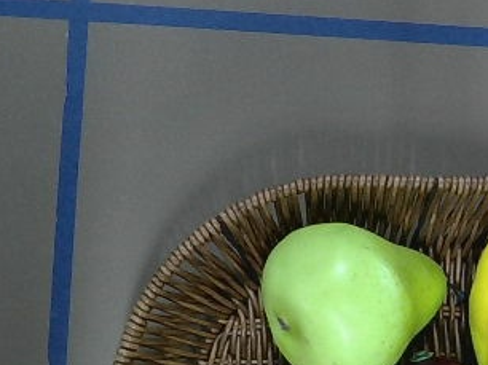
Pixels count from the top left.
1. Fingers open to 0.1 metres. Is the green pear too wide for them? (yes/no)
No.
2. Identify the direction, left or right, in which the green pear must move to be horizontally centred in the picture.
left
